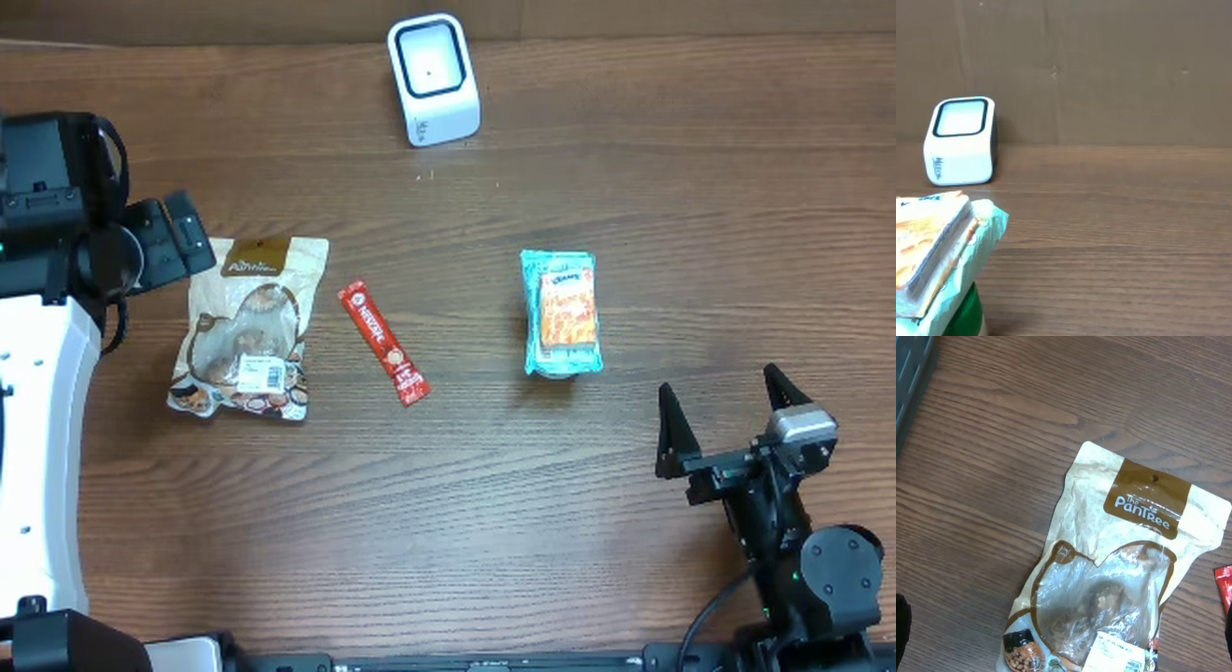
Measured point to point, point column 1192, row 184 and the plain brown cardboard backdrop at column 1170, row 29 are 211 mm apart.
Of the plain brown cardboard backdrop at column 1170, row 29 and point column 994, row 322, the one nearer the lens is point column 994, row 322.
Looking through the camera, point column 1042, row 206 is about 481 mm away.
Between point column 1011, row 95 and point column 913, row 295, the nearer to the camera turns out to be point column 913, row 295.
Looking at point column 1112, row 132 and point column 928, row 228, what sits nearer the lens is point column 928, row 228.
The picture puts point column 1192, row 184 at a depth of 499 mm.
The Euclidean distance from point column 913, row 295 to point column 928, row 228 measures 38 mm.
